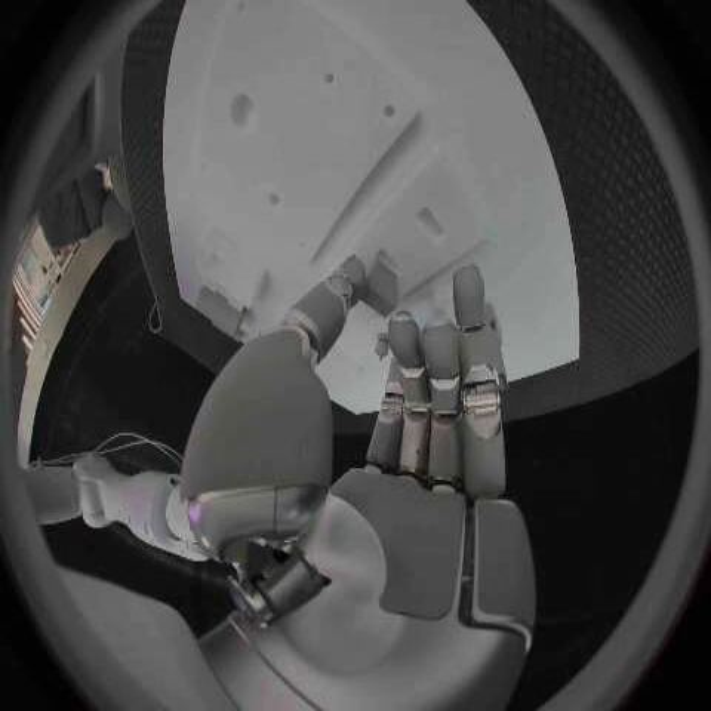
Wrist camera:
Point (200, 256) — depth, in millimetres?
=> Approximately 155 mm
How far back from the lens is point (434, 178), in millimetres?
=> Approximately 84 mm
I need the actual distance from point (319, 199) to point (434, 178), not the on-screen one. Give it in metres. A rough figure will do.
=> Approximately 0.07 m
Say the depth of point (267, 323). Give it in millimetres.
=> Approximately 236 mm
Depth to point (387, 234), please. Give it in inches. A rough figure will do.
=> Approximately 5 in
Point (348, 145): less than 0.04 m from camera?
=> No
